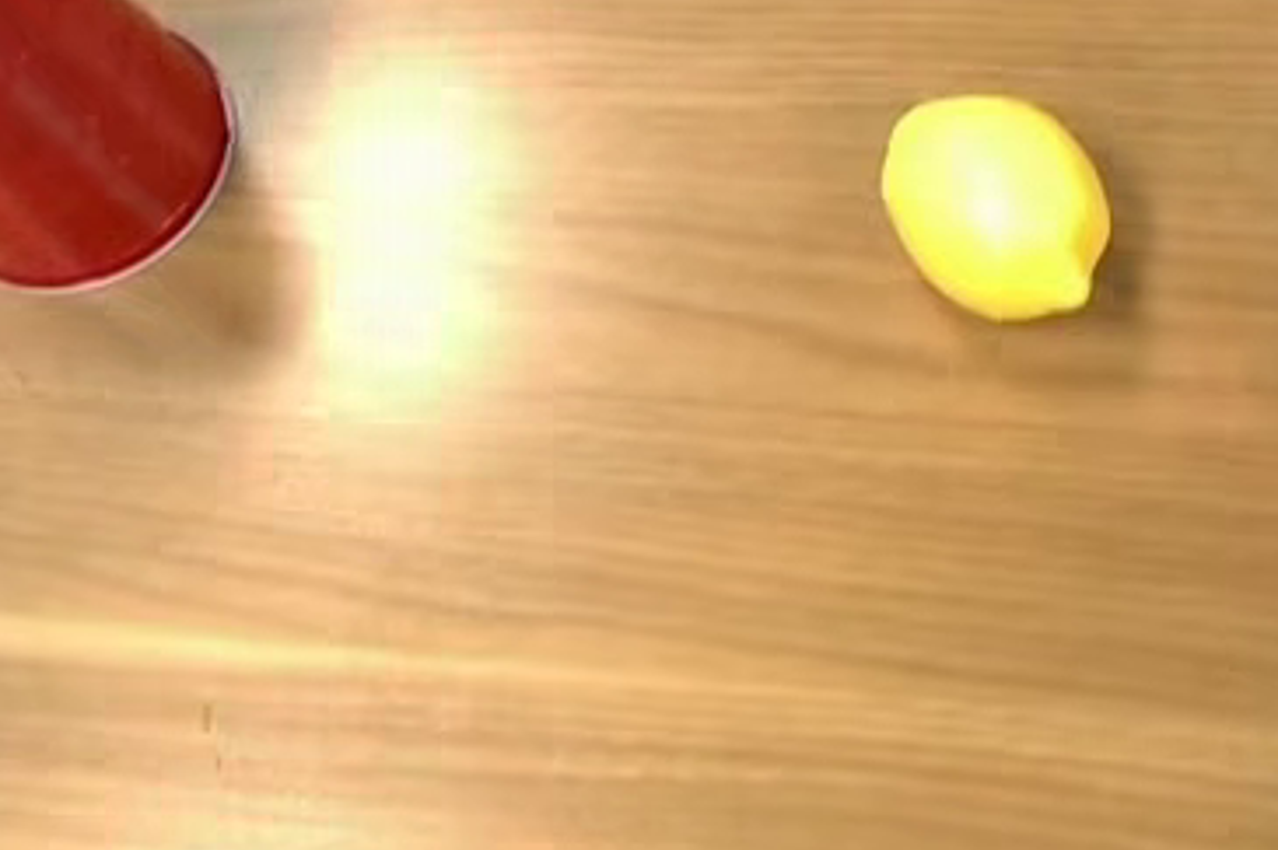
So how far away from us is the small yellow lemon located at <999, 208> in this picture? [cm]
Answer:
33.5 cm
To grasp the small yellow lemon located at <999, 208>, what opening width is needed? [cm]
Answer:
5.6 cm
